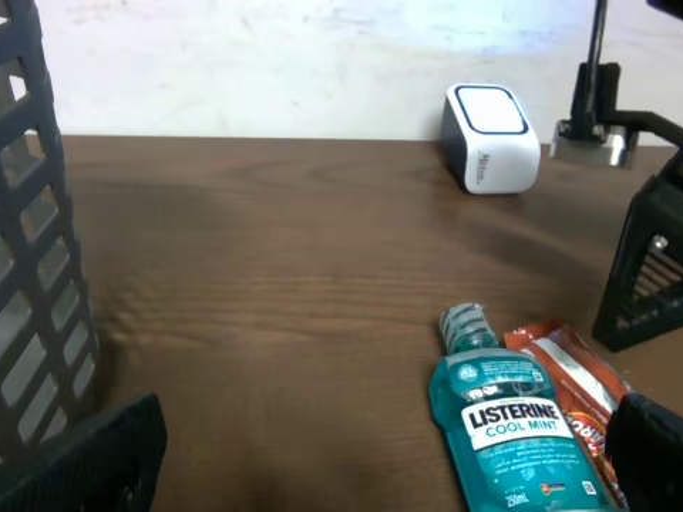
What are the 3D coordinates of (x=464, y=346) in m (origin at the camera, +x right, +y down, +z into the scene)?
(0.076, 0.055, 0.276)

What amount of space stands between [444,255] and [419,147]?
0.223 meters

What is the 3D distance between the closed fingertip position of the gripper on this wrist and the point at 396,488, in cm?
16.5

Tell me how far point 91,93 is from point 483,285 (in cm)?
46.8

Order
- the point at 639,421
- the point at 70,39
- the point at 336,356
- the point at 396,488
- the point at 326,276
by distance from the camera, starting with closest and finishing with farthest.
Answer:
the point at 639,421 → the point at 396,488 → the point at 336,356 → the point at 326,276 → the point at 70,39

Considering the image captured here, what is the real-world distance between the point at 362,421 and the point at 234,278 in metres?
0.156

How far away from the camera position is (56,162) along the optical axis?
0.188 meters

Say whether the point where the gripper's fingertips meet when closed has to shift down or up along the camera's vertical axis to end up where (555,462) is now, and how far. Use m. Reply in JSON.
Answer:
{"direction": "down", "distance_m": 0.063}

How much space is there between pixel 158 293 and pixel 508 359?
245 millimetres

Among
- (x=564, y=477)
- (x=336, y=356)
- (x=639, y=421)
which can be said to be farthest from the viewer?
(x=336, y=356)

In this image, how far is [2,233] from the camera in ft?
0.523

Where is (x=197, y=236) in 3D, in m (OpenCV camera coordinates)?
(-0.121, -0.016, 0.403)

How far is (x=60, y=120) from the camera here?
54.6cm

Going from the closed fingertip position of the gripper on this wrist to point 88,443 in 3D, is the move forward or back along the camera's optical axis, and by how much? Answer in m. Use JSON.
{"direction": "back", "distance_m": 0.020}

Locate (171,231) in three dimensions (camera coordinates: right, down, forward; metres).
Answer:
(-0.143, -0.021, 0.407)

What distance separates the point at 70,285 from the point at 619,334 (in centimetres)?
26.4

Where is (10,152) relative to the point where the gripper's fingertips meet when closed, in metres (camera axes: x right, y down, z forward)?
(-0.121, -0.069, 0.073)

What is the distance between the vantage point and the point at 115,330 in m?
0.315

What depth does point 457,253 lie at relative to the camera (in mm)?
402

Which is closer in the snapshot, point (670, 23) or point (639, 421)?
point (639, 421)

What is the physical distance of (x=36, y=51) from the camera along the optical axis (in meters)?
0.169

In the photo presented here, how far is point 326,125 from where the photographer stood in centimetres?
57.5

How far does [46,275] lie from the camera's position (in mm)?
202

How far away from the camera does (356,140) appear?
1.919ft

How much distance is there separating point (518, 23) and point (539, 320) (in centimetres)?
37.6

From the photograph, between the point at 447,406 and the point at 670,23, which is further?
the point at 670,23

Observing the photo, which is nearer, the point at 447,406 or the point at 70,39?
the point at 447,406
